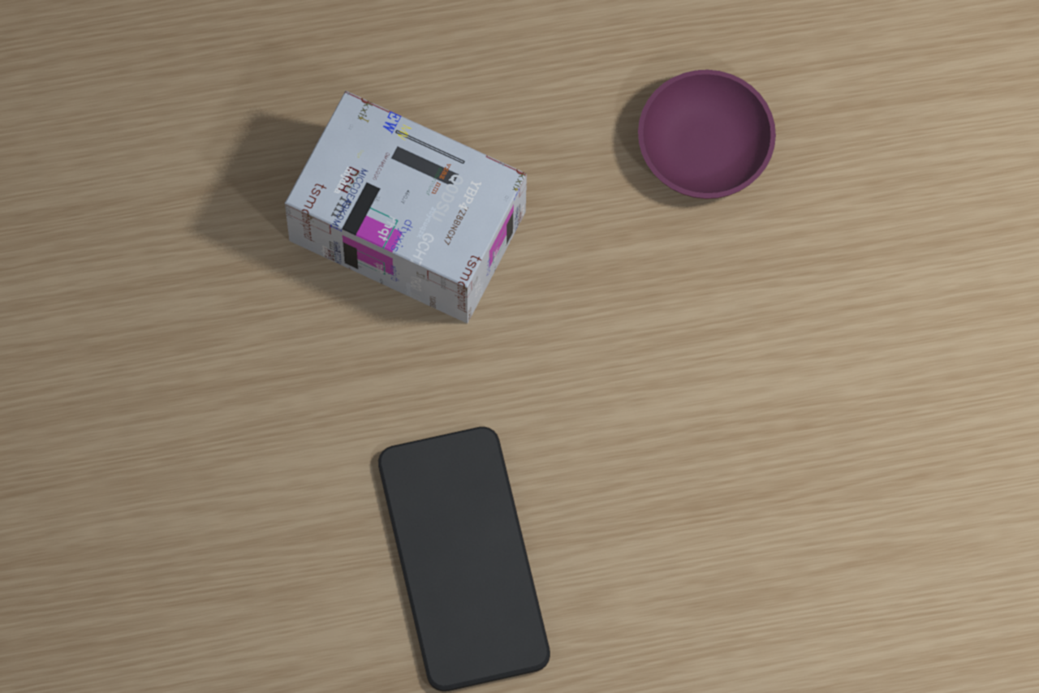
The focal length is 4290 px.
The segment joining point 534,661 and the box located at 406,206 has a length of 0.27 metres.
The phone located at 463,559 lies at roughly 2.48 metres from the camera.
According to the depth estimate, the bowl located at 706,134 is 2.56 metres from the camera.
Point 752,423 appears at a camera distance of 2.51 metres.
